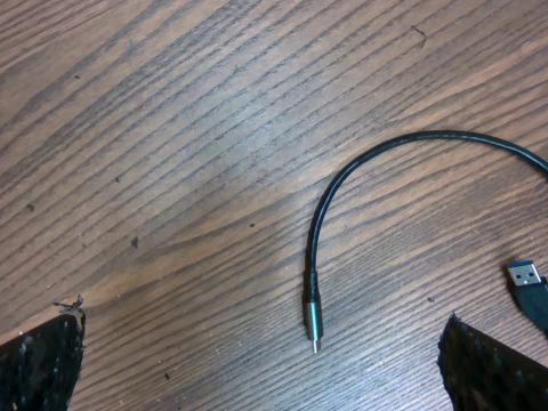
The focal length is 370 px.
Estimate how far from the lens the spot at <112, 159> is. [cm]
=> 19 cm
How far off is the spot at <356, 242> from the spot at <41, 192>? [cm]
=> 17 cm
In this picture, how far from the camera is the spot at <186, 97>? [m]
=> 0.19 m
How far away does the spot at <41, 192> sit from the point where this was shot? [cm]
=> 19 cm
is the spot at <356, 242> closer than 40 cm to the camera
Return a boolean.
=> true
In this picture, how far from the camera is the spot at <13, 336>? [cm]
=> 19 cm
